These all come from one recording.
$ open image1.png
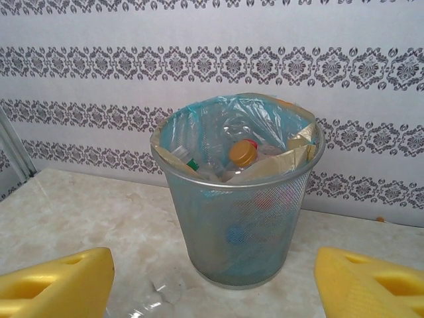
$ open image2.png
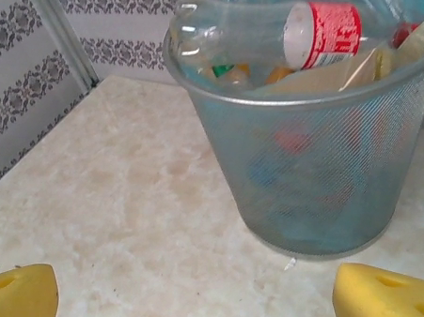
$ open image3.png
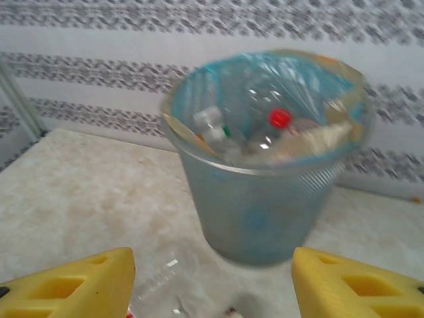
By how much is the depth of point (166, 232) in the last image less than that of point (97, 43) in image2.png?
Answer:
30.8 cm.
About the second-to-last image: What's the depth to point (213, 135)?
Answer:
37.2 cm.
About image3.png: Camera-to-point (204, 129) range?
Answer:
38.1 cm.
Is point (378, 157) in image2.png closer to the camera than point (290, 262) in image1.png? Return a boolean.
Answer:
True
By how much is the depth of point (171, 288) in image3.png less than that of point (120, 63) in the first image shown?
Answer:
12.1 cm.
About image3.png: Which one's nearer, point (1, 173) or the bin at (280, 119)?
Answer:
The bin at (280, 119).
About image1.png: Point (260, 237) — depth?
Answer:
37.4 cm.
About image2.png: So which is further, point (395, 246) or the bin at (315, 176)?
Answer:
Point (395, 246).
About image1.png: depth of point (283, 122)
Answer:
46.5 cm.
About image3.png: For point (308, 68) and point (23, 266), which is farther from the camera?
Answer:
Point (23, 266).
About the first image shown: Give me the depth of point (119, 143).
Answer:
70.4 cm.
